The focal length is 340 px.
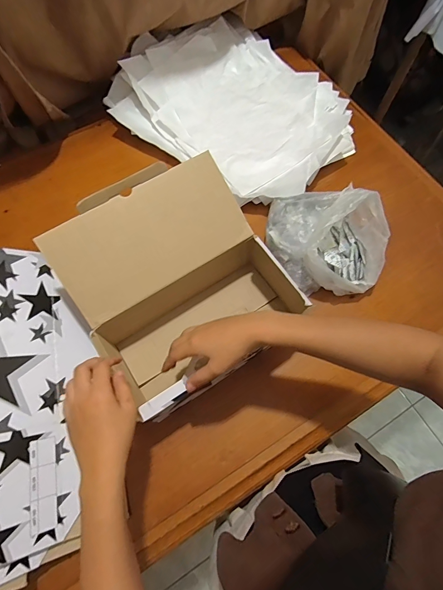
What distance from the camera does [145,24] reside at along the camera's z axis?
2.130ft

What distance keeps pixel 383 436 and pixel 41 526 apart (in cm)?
110.7

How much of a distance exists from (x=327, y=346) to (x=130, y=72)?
2.107ft

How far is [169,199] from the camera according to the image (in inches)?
20.13

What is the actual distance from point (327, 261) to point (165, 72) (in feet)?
1.72

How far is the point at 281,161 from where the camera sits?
64.1 cm

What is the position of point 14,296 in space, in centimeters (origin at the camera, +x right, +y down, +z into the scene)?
(-30.9, 0.2, 51.1)

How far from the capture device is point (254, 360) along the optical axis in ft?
1.77

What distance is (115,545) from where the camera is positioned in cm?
31.2

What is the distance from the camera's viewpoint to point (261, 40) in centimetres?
77.5

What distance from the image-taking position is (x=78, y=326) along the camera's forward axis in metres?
0.55

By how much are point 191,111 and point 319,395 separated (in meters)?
0.60

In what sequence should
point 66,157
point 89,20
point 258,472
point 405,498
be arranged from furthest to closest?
1. point 66,157
2. point 89,20
3. point 258,472
4. point 405,498

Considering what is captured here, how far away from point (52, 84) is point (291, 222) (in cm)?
55.5

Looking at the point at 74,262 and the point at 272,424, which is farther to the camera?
the point at 272,424

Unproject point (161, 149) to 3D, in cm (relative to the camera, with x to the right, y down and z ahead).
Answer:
(-12.0, -29.3, 67.7)

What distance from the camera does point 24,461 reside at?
0.45m

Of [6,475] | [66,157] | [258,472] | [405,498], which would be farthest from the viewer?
[66,157]

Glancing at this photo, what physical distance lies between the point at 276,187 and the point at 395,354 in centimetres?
39.4

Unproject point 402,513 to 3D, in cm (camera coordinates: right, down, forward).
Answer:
(12.4, 15.1, 23.1)

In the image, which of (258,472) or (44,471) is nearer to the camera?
(44,471)

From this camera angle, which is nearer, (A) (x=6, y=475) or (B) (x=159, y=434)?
(A) (x=6, y=475)

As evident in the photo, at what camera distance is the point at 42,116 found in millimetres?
663
